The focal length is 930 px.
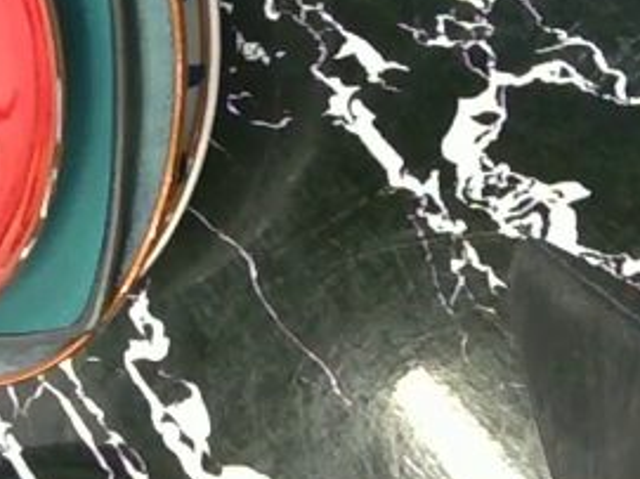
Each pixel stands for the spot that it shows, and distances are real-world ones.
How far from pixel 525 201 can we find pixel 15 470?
221 mm

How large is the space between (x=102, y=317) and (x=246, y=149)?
0.073 meters

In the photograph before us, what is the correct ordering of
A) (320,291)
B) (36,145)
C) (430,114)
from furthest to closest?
(320,291) → (430,114) → (36,145)

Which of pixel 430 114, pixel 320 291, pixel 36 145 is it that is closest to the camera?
pixel 36 145

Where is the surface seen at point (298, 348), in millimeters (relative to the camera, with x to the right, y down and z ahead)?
(-7, 34, 300)

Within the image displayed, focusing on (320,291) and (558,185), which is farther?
(320,291)

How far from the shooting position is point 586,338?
12.1 centimetres

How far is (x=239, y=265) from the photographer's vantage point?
0.304 metres

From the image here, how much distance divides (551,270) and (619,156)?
129 mm

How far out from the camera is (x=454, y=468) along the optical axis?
28.5 centimetres

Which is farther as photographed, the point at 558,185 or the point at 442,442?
the point at 442,442

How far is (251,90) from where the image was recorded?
29.3 centimetres

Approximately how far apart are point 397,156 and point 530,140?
39 millimetres

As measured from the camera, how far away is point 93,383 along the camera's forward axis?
33.5cm

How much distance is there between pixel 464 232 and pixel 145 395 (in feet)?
0.423

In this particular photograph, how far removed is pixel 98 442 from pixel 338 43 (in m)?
0.169

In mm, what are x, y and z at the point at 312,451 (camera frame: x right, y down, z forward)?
(-3, 67, 303)

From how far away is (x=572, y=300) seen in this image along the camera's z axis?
0.125 meters

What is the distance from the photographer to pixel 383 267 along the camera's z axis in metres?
0.284

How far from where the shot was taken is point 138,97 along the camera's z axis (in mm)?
239

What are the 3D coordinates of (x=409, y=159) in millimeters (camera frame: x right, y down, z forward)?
(26, -24, 275)

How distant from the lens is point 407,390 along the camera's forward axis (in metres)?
0.287
